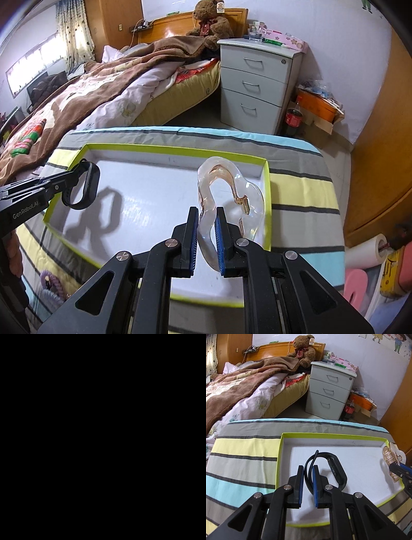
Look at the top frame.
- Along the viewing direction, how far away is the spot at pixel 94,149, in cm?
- Depth: 21.5cm.
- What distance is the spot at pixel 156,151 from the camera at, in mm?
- I'd estimate 195mm.
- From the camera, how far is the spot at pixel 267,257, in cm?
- I'd estimate 6.6cm.
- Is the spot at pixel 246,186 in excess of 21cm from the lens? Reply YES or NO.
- NO
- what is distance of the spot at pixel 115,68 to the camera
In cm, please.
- Depth: 82.0cm.
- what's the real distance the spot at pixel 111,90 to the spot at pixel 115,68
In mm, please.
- About 488mm, straight-line.
